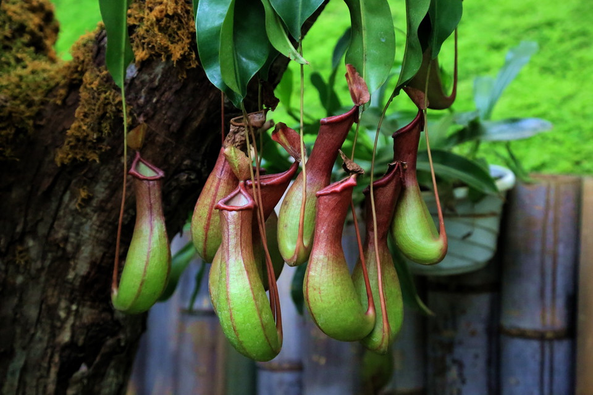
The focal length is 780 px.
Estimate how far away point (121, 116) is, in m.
0.689
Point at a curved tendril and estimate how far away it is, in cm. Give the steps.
Location: (374, 211)
Endpoints: (387, 329), (395, 89)
Apparent size = √((395 - 387)² + (329 - 89)²) = 240 px
Real size ≈ 16.9 cm
Depth = focal length × real size / apparent size = 780 × 16.9 / 240 = 54.9 cm
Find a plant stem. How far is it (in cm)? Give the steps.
Location: (122, 202)
Endpoints: (115, 289), (122, 84)
Apparent size = √((122 - 115)² + (289 - 84)²) = 205 px
Real size ≈ 15.6 cm
Depth = focal length × real size / apparent size = 780 × 15.6 / 205 = 59.4 cm
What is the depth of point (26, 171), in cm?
71.2
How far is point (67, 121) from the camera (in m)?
0.708
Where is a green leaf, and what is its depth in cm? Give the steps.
Location: (458, 170)
Endpoints: (418, 153), (498, 190)
Apparent size = √((498 - 418)² + (190 - 153)²) = 88 px
Real size ≈ 9.2 cm
Depth = focal length × real size / apparent size = 780 × 9.2 / 88 = 81.5 cm
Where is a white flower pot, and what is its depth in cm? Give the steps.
Location: (470, 228)
Endpoints: (440, 274), (507, 168)
Apparent size = √((507 - 440)² + (274 - 168)²) = 125 px
Real size ≈ 14.6 cm
Depth = focal length × real size / apparent size = 780 × 14.6 / 125 = 91.1 cm
